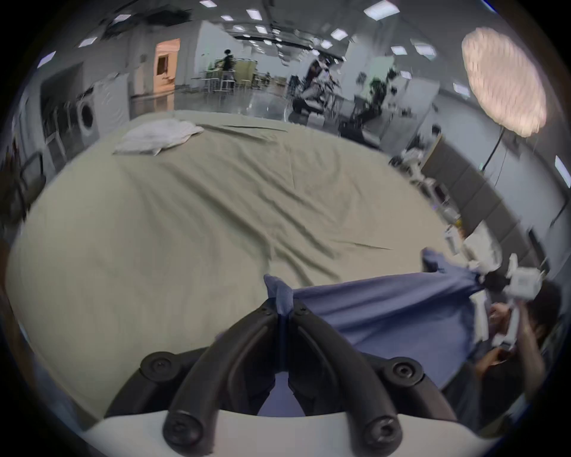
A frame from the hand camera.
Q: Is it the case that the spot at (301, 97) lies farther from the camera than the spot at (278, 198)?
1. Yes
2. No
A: 1.
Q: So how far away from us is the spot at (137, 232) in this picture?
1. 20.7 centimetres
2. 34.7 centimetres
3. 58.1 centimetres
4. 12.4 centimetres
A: 1.
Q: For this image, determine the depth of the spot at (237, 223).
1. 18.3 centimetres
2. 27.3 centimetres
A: 2.
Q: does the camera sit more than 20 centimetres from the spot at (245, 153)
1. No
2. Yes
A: 2.
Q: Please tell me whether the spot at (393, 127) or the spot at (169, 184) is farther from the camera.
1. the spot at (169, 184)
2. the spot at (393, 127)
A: 2.
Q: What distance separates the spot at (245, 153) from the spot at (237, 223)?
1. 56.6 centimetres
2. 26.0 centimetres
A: 2.
